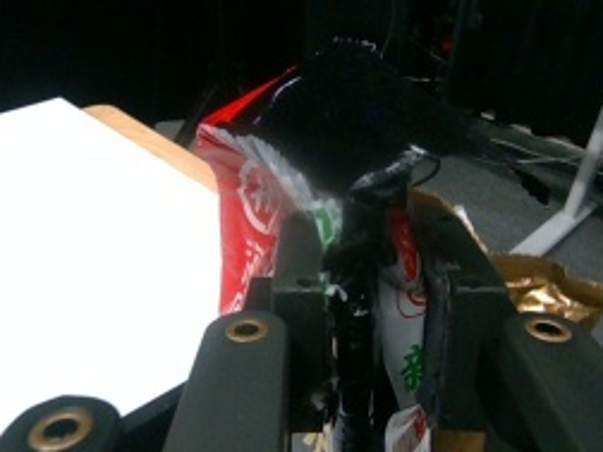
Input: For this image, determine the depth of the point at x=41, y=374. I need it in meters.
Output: 0.336
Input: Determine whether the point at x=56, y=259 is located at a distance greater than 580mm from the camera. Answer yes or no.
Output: No.
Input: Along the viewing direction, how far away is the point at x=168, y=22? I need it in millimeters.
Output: 1520
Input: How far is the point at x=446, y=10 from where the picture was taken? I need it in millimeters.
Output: 1859
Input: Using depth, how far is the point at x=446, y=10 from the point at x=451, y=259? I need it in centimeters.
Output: 200.4
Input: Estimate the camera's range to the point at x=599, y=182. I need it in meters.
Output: 1.796
